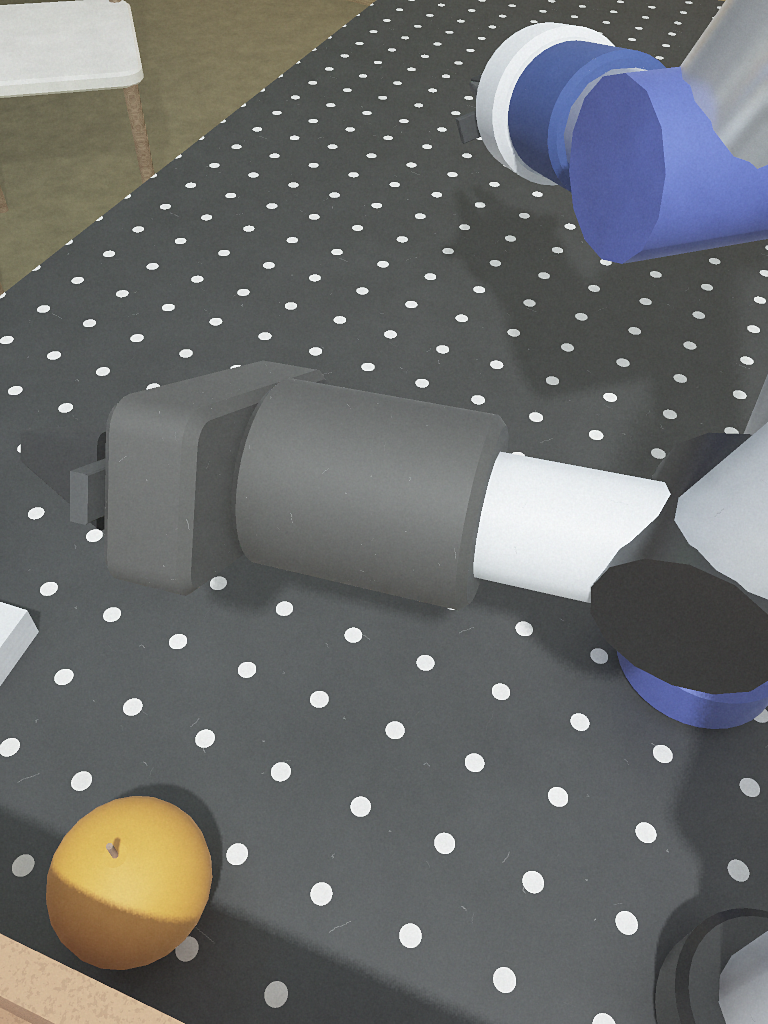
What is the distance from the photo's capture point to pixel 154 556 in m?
0.24

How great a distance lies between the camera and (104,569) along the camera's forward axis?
0.47 meters

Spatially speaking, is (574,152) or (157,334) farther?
(157,334)

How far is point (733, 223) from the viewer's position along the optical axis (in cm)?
29.3

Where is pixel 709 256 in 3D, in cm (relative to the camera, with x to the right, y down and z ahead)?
(28.0, -22.0, 70.9)

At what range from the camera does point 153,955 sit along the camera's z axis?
316mm

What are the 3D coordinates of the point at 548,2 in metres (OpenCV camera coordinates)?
(0.221, -0.685, 1.105)

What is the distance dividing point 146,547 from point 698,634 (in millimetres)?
162

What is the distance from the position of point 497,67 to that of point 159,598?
0.33 meters

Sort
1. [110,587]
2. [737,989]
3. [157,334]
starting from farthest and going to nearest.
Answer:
[157,334]
[110,587]
[737,989]

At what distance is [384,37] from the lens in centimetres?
100.9

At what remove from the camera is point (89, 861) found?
0.31 meters

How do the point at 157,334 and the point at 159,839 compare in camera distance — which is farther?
the point at 157,334

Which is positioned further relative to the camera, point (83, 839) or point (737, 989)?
point (83, 839)

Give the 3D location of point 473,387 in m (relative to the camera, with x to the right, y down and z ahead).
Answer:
(0.064, -0.089, 0.588)

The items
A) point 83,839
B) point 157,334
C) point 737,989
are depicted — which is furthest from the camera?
point 157,334

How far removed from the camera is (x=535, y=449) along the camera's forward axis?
1.800ft

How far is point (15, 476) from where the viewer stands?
20.46 inches

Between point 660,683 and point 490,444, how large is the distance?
0.22 m

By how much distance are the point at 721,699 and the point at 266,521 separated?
0.845 feet

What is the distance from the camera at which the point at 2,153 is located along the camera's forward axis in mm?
2312

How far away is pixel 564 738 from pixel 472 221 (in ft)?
1.62

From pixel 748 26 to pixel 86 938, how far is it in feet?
1.25
